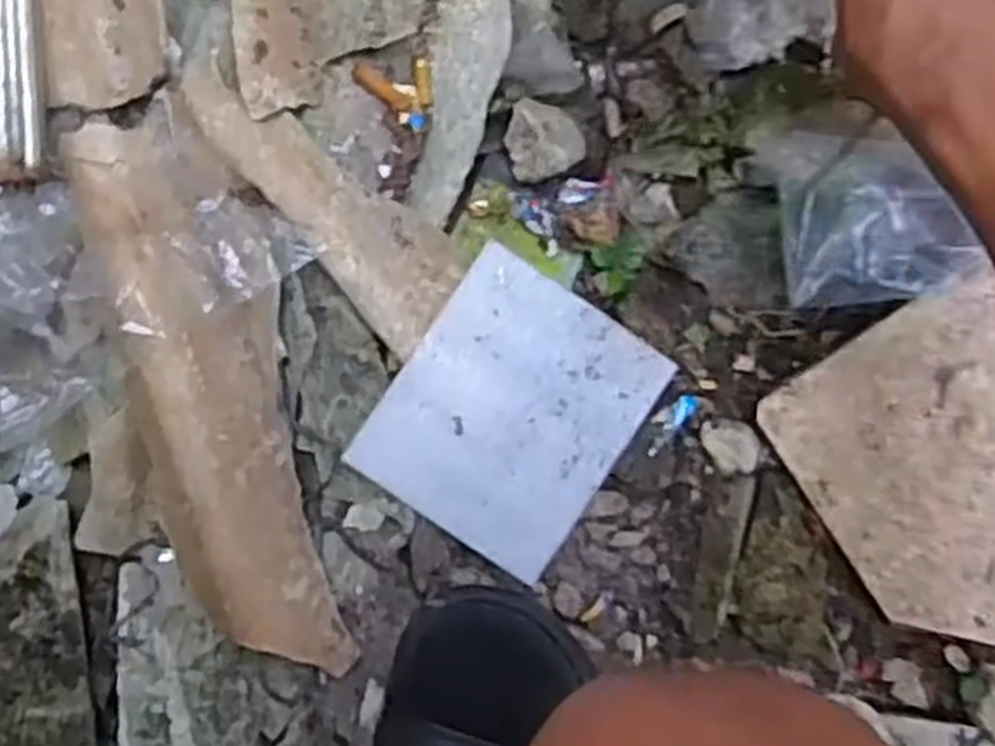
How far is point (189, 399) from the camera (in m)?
0.52
